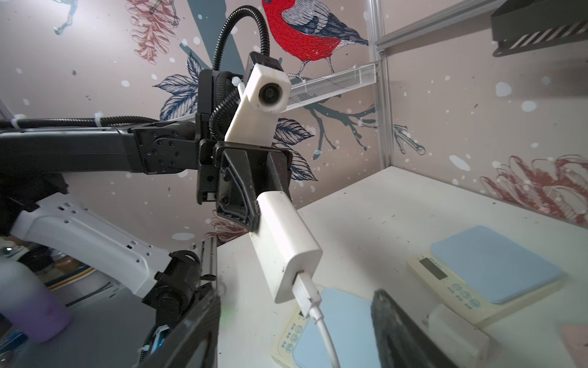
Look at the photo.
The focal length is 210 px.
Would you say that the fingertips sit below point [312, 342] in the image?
No.
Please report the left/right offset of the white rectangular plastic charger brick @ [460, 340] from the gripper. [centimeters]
From here, 20.3 centimetres to the right.
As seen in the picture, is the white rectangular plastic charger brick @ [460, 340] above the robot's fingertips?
No.
